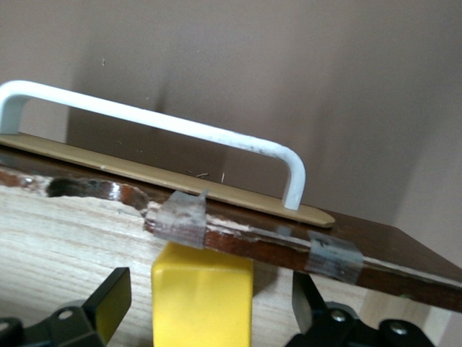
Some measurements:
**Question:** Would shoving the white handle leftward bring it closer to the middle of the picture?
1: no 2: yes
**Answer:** 1

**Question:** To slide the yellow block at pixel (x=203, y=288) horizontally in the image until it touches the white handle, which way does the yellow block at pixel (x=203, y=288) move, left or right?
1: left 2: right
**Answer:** 1

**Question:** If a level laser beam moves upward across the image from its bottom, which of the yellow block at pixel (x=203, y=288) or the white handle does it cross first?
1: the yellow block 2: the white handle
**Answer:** 1

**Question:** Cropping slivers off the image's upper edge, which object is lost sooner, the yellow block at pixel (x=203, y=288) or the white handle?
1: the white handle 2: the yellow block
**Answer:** 1

